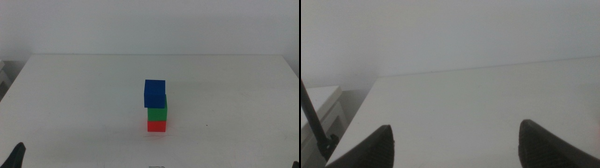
Query: teleop check: sideways distance from claw to the thin dark rod at pixel [314, 123]? Roughly is fine.
Result: 10 inches left
Query: Forward distance along the gripper's pointing direction, fingertips to the thin dark rod at pixel [314, 123]? Roughly is fine.
Result: 10 inches
